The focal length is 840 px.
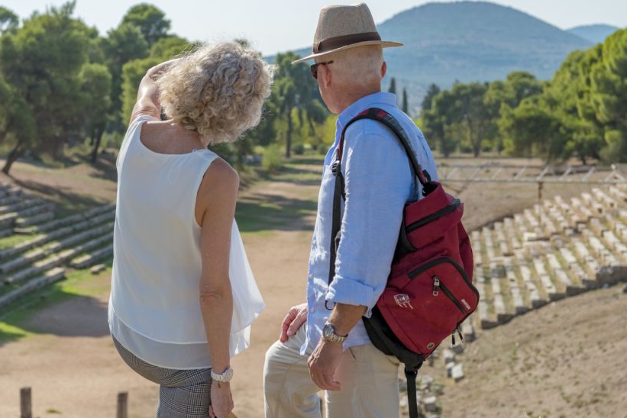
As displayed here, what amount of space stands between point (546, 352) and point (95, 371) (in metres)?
6.71

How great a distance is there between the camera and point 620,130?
3618 cm

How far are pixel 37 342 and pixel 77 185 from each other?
56.4ft

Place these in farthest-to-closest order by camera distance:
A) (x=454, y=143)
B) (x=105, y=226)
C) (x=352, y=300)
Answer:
(x=454, y=143) > (x=105, y=226) > (x=352, y=300)

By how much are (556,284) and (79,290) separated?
33.8 feet

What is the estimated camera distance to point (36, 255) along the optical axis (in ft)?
65.6

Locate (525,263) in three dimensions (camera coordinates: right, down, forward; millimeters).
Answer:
(4588, 1180, 18006)

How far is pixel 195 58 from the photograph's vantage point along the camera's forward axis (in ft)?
8.84

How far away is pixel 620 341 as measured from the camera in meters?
10.3

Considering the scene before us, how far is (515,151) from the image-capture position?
1628 inches

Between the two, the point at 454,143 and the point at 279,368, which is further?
the point at 454,143

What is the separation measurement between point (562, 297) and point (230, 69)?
1254cm

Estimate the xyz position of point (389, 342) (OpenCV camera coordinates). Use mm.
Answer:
(246, 436, 2719)

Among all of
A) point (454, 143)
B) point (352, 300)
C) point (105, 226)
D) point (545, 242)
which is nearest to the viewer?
point (352, 300)

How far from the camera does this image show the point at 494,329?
1356 cm

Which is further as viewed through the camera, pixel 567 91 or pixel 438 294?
pixel 567 91

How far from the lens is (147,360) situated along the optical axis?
277cm

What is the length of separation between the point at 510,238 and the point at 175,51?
18.8 metres

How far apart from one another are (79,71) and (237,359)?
847 inches

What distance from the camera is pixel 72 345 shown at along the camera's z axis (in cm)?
1439

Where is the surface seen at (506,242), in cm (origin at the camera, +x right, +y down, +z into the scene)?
(497, 87, 2143)

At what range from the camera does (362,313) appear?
8.59ft

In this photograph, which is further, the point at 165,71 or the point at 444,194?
the point at 165,71
